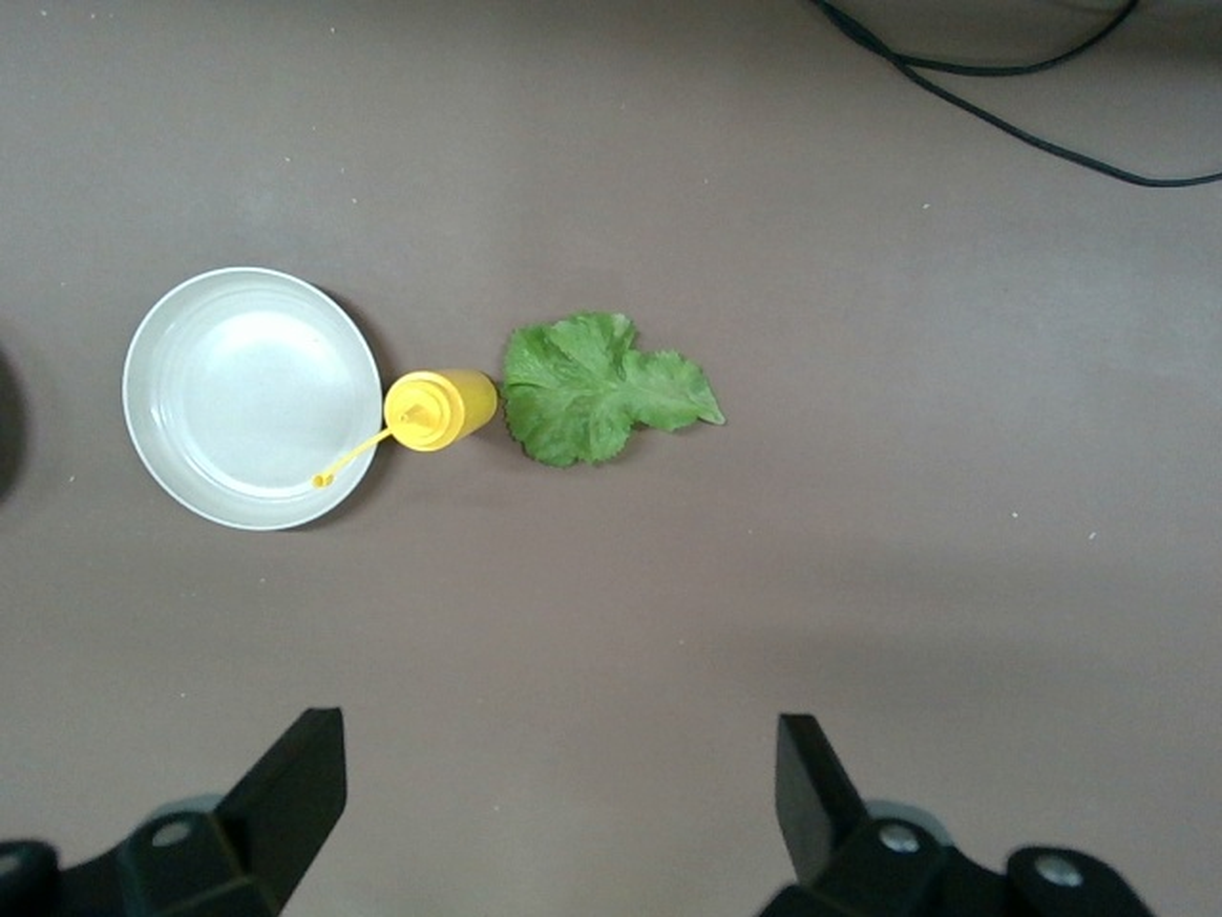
(1) What's the actual width across the lettuce leaf? Answer in millimeters.
Solution: ~142 mm
(2) what depth is the lettuce leaf at
Answer in millimeters.
Solution: ~563 mm
